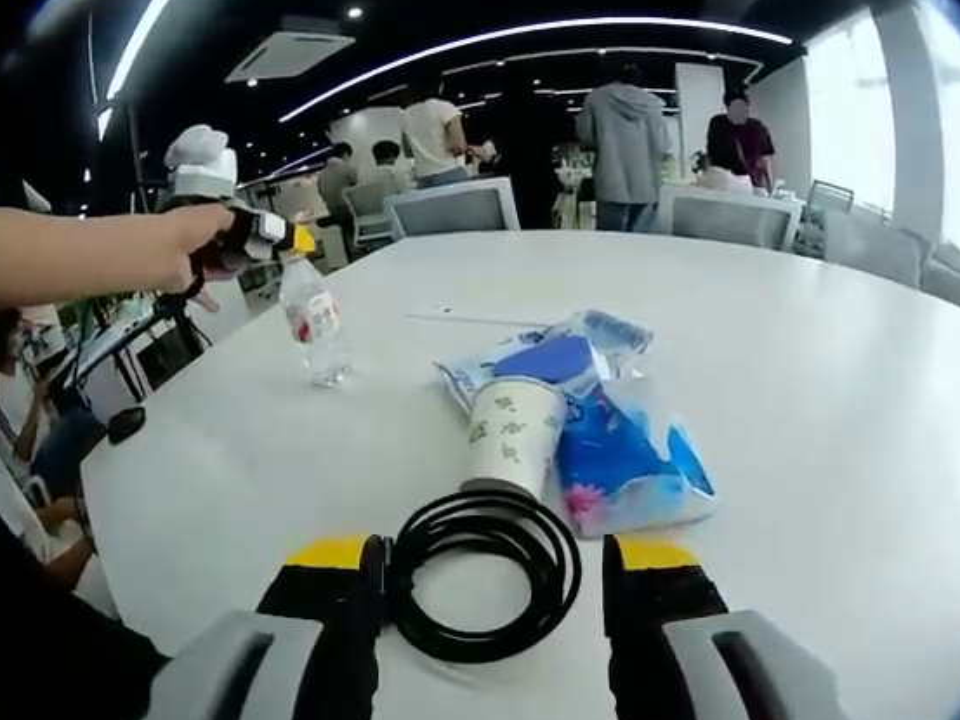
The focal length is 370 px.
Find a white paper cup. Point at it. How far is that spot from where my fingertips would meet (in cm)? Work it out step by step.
Where the fingertips would meet: pixel (513, 525), depth ≈ 12.8 cm
White paper cup: pixel (519, 412), depth ≈ 24.5 cm
Ahead = object depth − fingertip depth = 24.5 − 12.8 = 11.7 cm
Right of the fingertips ≈ 1.3 cm
Down from the fingertips ≈ -3.1 cm
Straight-line distance = √(ahead² + right² + down²) = √(11.7² + 1.3² + (-3.1)²) = 12.2 cm
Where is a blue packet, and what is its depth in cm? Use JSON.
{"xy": [629, 462], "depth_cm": 22.5}
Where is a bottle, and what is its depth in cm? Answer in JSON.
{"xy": [304, 297], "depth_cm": 36.7}
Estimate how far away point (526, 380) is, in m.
0.27
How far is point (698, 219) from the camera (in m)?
0.82
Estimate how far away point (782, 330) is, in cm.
39.6
